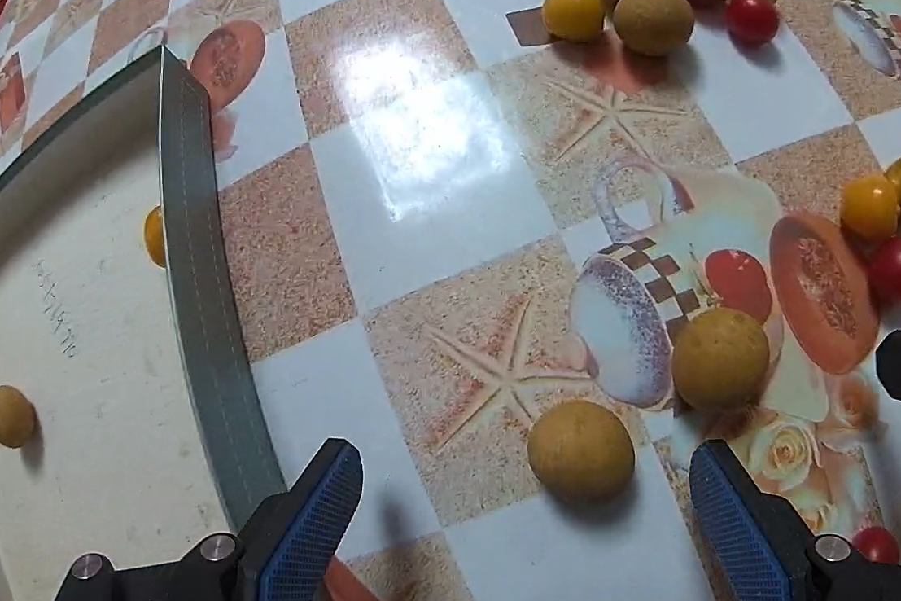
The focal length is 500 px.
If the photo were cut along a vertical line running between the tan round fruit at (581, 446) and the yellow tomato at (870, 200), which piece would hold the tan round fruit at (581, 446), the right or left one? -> left
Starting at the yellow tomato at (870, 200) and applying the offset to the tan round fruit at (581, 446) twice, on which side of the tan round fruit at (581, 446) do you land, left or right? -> left
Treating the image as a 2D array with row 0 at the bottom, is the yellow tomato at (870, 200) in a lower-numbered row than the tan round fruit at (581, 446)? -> no
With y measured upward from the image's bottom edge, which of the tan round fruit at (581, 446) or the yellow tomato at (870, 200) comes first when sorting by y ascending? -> the tan round fruit
